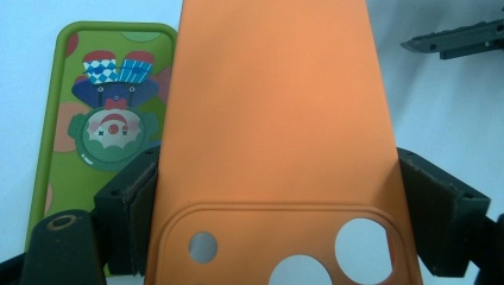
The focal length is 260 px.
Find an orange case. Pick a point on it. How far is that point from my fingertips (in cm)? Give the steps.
Where the fingertips would meet: at (274, 159), depth: about 11.4 cm
Orange case: at (278, 163), depth: about 7.3 cm
Ahead = object depth - fingertip depth = 7.3 - 11.4 = -4.1 cm
Right of the fingertips: about -0.2 cm
Down from the fingertips: about -0.2 cm
Total distance = sqrt(ahead^2 + right^2 + down^2) = sqrt((-4.1)^2 + (-0.2)^2 + (-0.2)^2) = 4.1 cm
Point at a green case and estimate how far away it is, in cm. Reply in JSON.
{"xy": [107, 99], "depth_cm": 15.4}
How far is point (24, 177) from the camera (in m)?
0.147
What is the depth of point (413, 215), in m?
0.069
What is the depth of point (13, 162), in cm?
14.8
